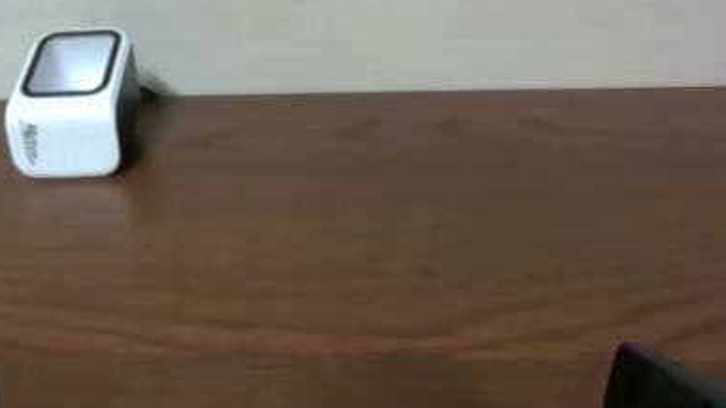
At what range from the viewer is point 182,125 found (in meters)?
0.54

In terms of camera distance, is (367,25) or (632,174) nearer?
(632,174)

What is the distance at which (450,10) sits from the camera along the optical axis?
0.56 metres

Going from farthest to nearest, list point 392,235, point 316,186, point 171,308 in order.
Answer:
point 316,186, point 392,235, point 171,308

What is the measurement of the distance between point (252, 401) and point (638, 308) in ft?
0.70

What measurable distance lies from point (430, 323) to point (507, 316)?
1.67 inches

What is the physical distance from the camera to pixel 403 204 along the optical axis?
0.44m

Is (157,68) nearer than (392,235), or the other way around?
(392,235)

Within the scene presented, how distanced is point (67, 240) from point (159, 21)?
0.841 feet

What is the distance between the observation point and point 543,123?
0.55 metres

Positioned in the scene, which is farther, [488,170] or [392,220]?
[488,170]

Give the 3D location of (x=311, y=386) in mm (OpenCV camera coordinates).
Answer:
(-26, 89, 301)

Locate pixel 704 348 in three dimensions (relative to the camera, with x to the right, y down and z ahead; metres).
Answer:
(0.169, 0.072, 0.331)

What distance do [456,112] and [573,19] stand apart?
0.438ft

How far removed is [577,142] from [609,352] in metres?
0.23

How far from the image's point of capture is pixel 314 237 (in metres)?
0.40

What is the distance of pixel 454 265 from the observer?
0.38 metres

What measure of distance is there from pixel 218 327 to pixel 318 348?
57 mm

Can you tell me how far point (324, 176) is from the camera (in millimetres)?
469

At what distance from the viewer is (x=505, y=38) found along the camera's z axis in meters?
0.58

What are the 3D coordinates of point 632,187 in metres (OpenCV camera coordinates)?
(0.189, -0.012, 0.461)

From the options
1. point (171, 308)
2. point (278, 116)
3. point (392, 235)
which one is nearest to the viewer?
point (171, 308)

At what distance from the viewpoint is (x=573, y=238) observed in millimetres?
406
